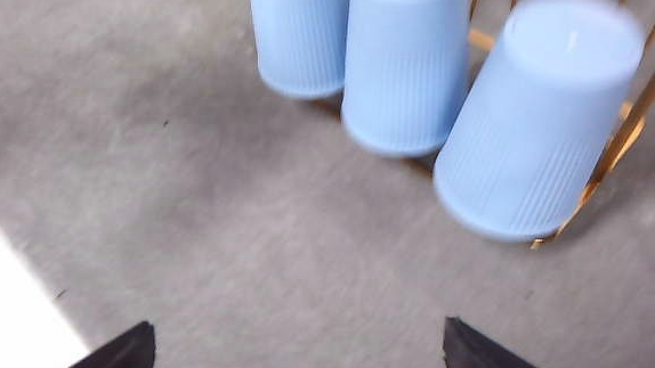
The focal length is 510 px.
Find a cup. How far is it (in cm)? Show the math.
Location: (534, 127)
Endpoints: (475, 82), (604, 145)
Size in pixels = sqrt((604 - 475)**2 + (145 - 82)**2) = 144 px
Actual size ~ 6.4 cm
Distance = focal length * actual size / size in pixels = 510 * 6.4 / 144 = 22.7 cm
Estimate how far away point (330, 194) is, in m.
0.370
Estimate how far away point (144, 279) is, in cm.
36.3
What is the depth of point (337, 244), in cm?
35.0
